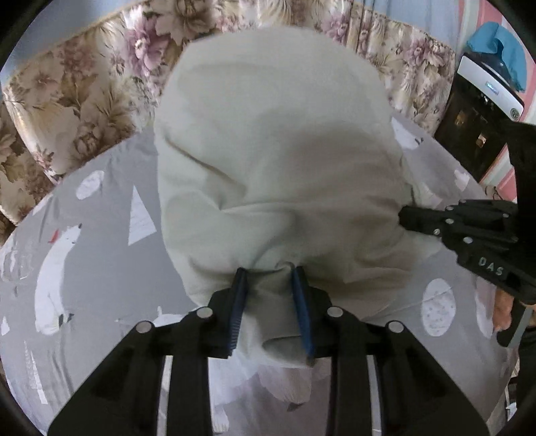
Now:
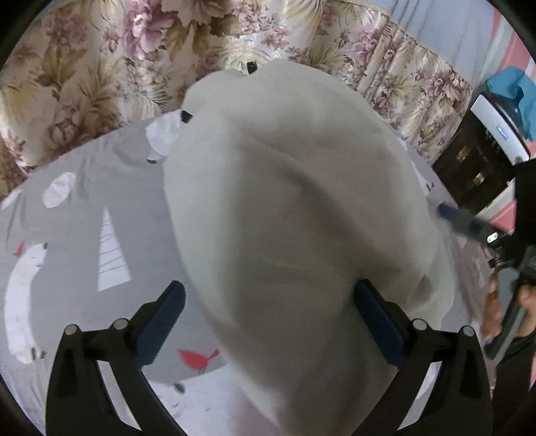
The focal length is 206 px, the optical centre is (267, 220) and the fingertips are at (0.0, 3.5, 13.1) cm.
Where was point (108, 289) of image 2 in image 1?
[137, 242]
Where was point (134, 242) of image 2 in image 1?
[157, 205]
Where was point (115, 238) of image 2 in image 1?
[142, 205]
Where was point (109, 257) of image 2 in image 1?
[138, 219]
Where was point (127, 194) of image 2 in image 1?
[150, 174]
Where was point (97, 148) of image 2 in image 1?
[120, 149]
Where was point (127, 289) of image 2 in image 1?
[153, 240]
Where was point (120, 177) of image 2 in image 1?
[144, 164]
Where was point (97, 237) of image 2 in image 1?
[128, 207]
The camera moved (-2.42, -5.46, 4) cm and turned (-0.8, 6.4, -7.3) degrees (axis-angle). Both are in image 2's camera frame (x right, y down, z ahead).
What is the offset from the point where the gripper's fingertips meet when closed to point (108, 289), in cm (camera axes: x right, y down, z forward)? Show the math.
Match in image 1: (137, 242)
Lens distortion: too large to triangulate
Depth ≈ 12.2 cm
Right of the camera ≈ -12.8 cm
Down from the camera ≈ 5.6 cm
From the fingertips = (right, down, depth) - fingertips = (-12.8, 5.6, 12.2) - (0.0, 3.5, 13.1) = (-12.8, 2.1, -0.9) cm
Between the fingers? no
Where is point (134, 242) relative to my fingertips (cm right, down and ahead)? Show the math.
Match in image 1: (157, 205)
Lens distortion: too large to triangulate
Depth ≈ 14.7 cm
Right of the camera ≈ -11.3 cm
Down from the camera ≈ 1.9 cm
From the fingertips = (right, down, depth) - fingertips = (-11.3, 1.9, 14.7) - (0.0, 3.5, 13.1) = (-11.3, -1.6, 1.6) cm
Between the fingers? no
